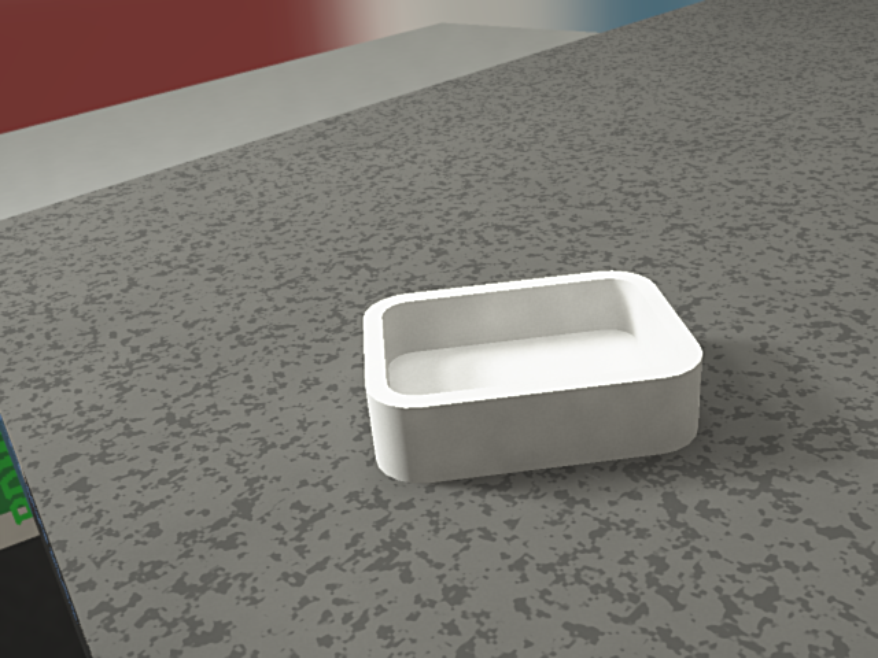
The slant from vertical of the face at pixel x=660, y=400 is 0 deg.
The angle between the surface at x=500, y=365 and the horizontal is 0 deg.
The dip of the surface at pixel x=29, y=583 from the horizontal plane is 90 deg.
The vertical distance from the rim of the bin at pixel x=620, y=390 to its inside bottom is 19 mm.
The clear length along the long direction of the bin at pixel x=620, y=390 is 81 mm.
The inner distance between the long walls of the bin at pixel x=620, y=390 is 58 mm.
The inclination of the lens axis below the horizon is 28 deg.
